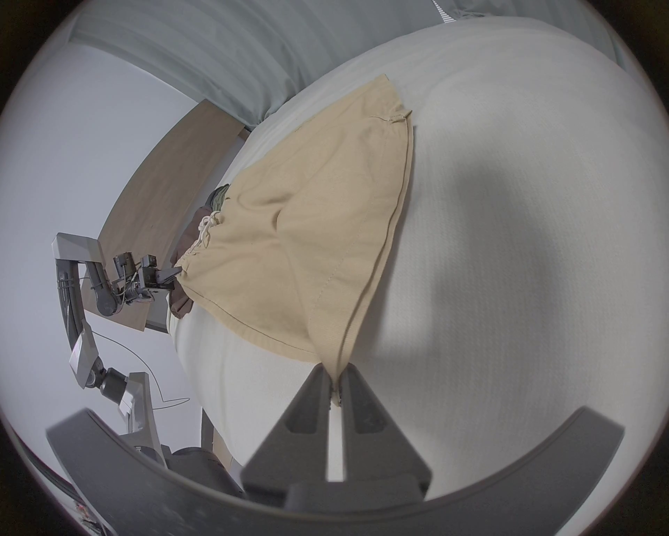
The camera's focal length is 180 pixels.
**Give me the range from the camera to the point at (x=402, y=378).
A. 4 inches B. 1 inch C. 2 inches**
A

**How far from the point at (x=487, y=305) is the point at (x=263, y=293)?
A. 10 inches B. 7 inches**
B

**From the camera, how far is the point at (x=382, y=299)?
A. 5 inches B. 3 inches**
A

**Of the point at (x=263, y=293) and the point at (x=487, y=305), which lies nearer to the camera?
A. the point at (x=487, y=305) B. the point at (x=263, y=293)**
A

